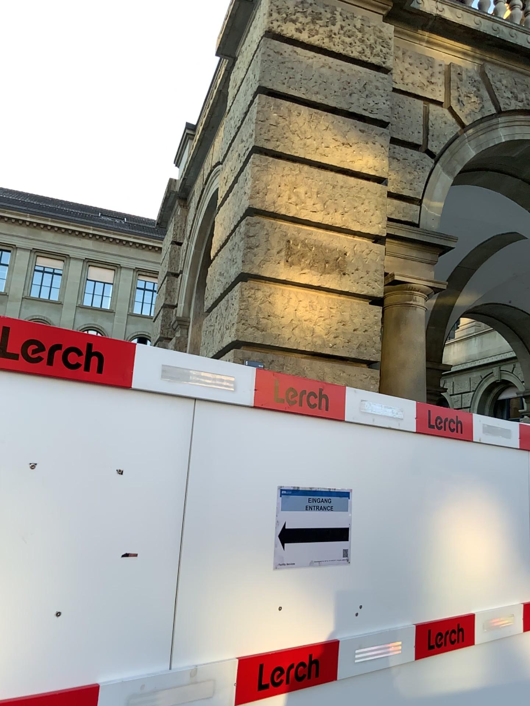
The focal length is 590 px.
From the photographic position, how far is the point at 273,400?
223cm

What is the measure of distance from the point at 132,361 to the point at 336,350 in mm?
2648

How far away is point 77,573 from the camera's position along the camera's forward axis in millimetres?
1688

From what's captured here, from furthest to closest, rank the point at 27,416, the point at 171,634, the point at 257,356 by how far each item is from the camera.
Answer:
1. the point at 257,356
2. the point at 171,634
3. the point at 27,416

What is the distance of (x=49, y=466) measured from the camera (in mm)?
1672

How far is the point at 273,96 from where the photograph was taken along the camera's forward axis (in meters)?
4.65

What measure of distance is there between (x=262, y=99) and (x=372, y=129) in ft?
3.10

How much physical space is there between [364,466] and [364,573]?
45cm

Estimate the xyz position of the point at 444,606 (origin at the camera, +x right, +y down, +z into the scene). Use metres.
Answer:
(0.88, 1.27, 2.85)

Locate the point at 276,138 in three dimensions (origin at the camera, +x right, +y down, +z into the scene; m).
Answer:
(0.09, -1.61, 4.55)

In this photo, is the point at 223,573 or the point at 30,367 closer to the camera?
the point at 30,367

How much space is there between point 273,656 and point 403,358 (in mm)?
3177

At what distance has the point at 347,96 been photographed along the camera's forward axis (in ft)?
15.8

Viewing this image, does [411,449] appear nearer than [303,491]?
No

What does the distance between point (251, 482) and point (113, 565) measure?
58 cm

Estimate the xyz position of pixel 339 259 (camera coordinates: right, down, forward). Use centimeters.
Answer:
(58, -66, 449)

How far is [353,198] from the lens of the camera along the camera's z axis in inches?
182

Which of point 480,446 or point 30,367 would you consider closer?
point 30,367

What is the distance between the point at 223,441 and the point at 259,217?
2682 mm

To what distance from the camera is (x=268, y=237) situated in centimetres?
438

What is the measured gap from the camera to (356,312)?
4453 mm

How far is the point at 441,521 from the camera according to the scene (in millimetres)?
2896

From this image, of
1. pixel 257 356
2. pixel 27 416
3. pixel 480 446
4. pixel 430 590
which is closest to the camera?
pixel 27 416
